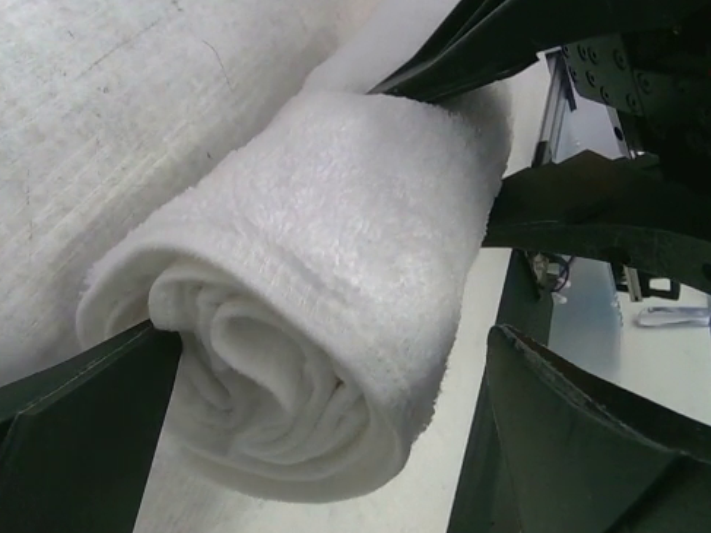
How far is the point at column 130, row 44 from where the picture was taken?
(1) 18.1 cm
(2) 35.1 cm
(1) 18.1 cm
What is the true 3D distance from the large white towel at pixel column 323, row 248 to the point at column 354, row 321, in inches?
0.7 in
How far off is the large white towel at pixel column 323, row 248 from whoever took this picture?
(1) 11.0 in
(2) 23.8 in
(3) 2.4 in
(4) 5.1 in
(4) 5.1 in
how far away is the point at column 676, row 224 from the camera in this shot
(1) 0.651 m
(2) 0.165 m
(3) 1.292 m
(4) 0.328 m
(2) 0.165 m
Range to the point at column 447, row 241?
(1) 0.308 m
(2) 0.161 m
(2) 0.161 m
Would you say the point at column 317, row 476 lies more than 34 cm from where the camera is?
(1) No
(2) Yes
(1) No
